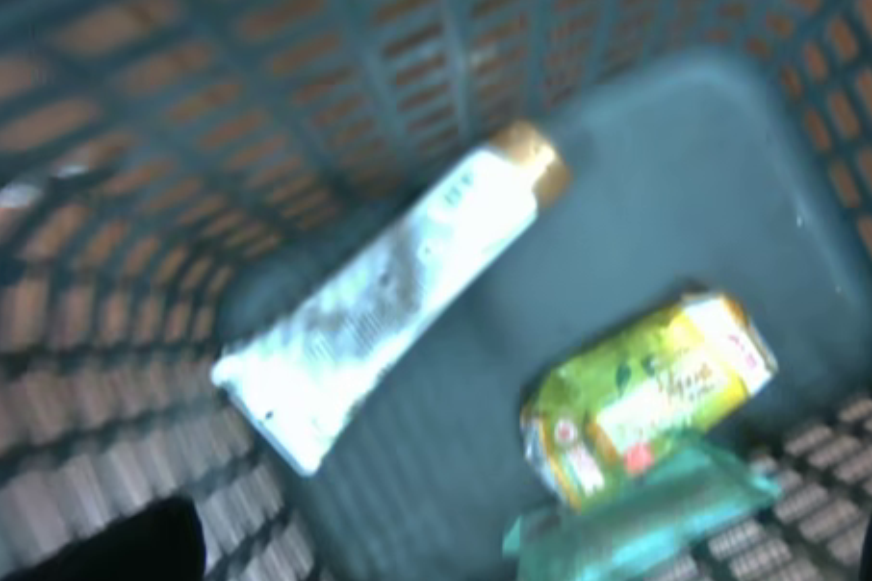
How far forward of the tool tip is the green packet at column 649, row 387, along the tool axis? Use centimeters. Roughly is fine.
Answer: 21
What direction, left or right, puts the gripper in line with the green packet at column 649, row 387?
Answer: right
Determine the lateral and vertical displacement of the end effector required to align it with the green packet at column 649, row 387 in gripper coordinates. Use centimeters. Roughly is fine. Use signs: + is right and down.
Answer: (7, 11)
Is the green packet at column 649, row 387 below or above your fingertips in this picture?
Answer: above
